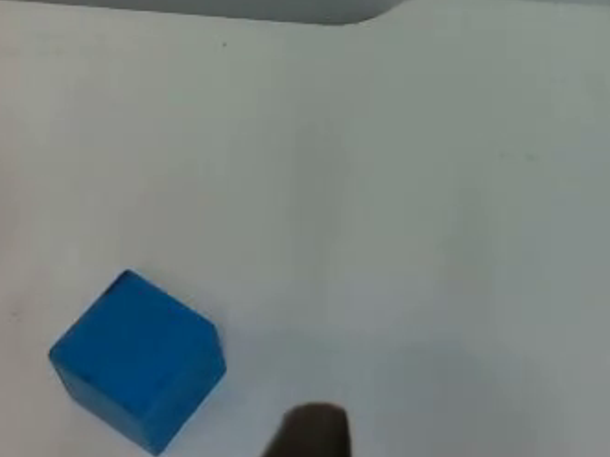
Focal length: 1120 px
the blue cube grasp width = 6.6cm
